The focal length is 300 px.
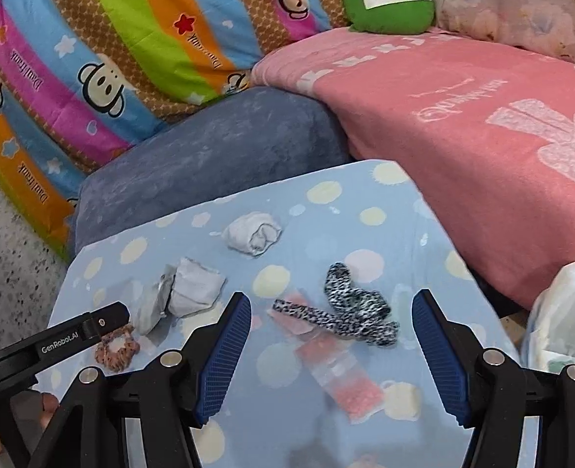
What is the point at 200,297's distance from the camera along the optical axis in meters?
0.336

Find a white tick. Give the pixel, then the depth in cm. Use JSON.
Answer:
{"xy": [376, 1], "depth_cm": 84.6}

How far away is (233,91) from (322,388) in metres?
0.961

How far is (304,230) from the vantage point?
393 millimetres

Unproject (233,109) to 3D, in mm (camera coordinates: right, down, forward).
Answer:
(-170, -370, 855)

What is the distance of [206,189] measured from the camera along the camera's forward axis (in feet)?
2.118

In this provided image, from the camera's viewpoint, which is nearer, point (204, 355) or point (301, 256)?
point (204, 355)

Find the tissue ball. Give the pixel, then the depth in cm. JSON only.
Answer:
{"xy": [254, 233], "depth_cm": 36.4}

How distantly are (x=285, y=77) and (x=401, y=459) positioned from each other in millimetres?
898

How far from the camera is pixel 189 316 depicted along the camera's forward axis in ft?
1.135

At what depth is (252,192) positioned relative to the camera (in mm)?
493

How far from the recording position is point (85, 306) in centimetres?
42.2

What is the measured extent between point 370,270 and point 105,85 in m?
0.833

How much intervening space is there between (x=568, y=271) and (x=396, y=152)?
38.4 cm

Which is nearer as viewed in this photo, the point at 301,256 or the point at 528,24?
the point at 301,256

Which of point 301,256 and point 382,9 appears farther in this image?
point 382,9

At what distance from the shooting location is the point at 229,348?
0.100 meters

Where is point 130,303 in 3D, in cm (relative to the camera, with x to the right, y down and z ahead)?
(-23.1, 10.1, 39.4)

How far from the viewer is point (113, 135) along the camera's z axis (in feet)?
2.623

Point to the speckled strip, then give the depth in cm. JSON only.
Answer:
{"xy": [347, 312], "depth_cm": 27.9}

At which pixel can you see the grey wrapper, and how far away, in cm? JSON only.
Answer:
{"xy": [182, 295], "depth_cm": 33.3}

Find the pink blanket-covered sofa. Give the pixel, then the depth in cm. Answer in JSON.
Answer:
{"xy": [527, 147], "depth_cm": 31.4}
